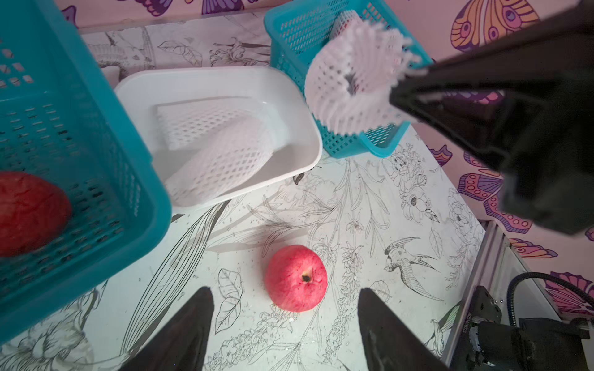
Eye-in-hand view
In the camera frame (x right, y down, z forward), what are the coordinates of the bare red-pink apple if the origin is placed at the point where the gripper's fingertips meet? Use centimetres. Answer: 1.0, 5.2, 13.7
